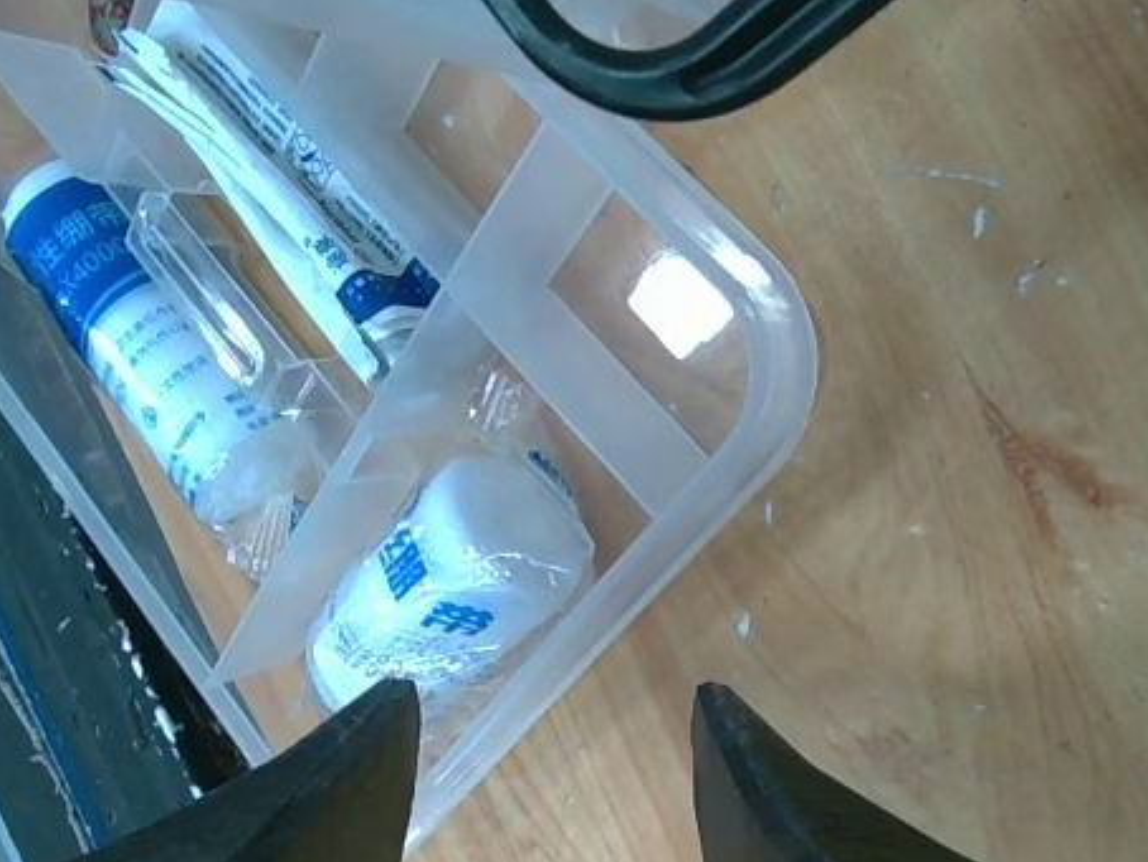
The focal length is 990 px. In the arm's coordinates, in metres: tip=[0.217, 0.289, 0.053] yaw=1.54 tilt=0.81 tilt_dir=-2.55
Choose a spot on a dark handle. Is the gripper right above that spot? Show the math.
Dark handle: pixel (780, 26)
Where the gripper would land: (677, 637)
Gap right in the picture ≈ 0.045 m
Gap up in the picture ≈ 0.079 m
Picture right, in the arm's axes = (cos(yaw), sin(yaw)) = (cos(1.54), sin(1.54)) = (0.031, 1.000)
Picture up, in the arm's axes = (-sin(yaw), cos(yaw)) = (-1.000, 0.031)
Move = gap right × picture right + gap up × picture up = 0.045 × (0.031, 1.000) + 0.079 × (-1.000, 0.031) = (-0.078, 0.047) m
New position = tip + move = (0.217, 0.289) + (-0.078, 0.047) = (0.139, 0.336) m
Length of the move = √((-0.078)² + 0.047²) = 0.091 m
Lined up (within 0.02 m)? 0.091 ≥ 0.02, so no
